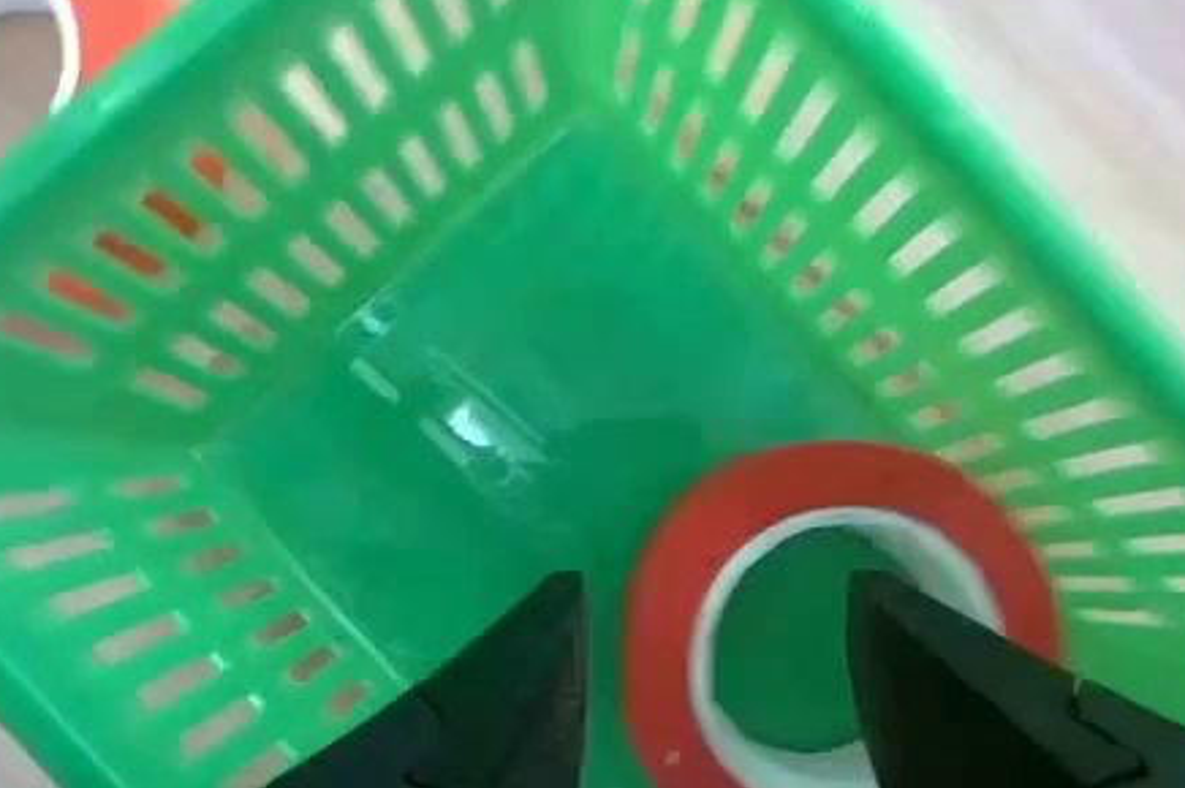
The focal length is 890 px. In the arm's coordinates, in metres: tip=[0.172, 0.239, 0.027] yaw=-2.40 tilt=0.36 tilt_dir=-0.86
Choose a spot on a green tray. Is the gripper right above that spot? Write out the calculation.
Green tray: pixel (197, 392)
Going straight down, the gripper lands at: (728, 604)
Offset right in the picture ≈ -0.079 m
Offset up in the picture ≈ 0.031 m
Picture right, in the arm's axes = (cos(yaw), sin(yaw)) = (cos(-2.40), sin(-2.40)) = (-0.737, -0.675)
Picture up, in the arm's axes = (-sin(yaw), cos(yaw)) = (0.675, -0.737)
Move = offset right × picture right + offset up × picture up = -0.079 × (-0.737, -0.675) + 0.031 × (0.675, -0.737) = (0.079, 0.030) m
Goal = tip + move = (0.172, 0.239) + (0.079, 0.030) = (0.251, 0.269) m
Length of the move = √(0.079² + 0.030²) = 0.085 m
Lined up (within 0.02 m)? 0.085 ≥ 0.02, so no
